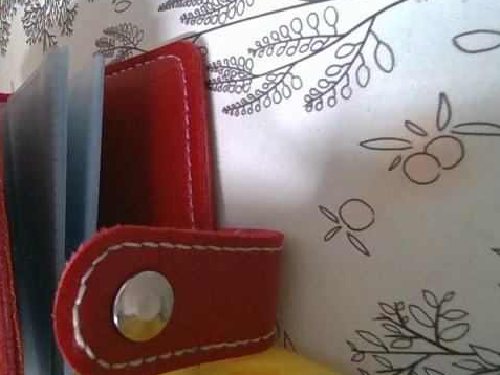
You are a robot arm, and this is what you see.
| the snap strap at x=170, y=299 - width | 22 millimetres |
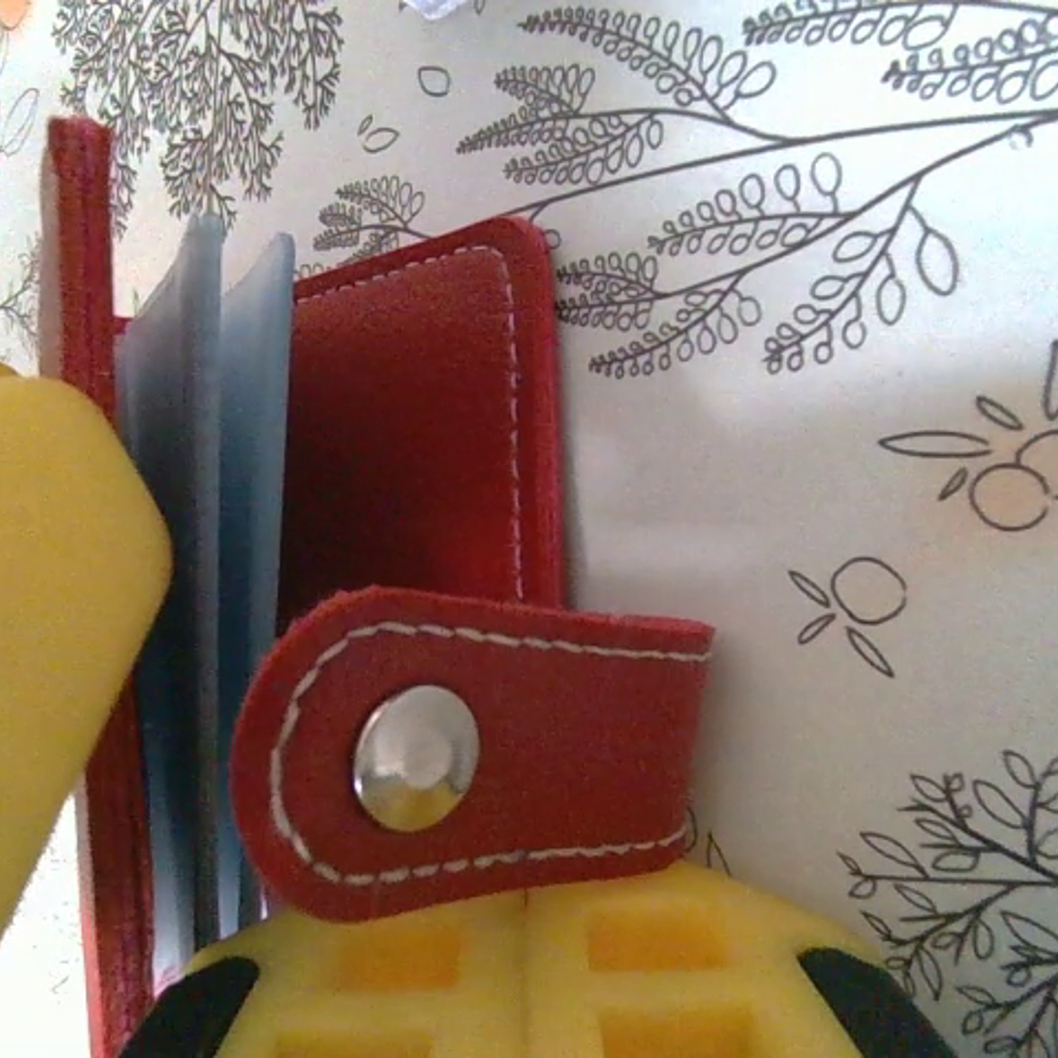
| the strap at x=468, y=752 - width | 22 millimetres |
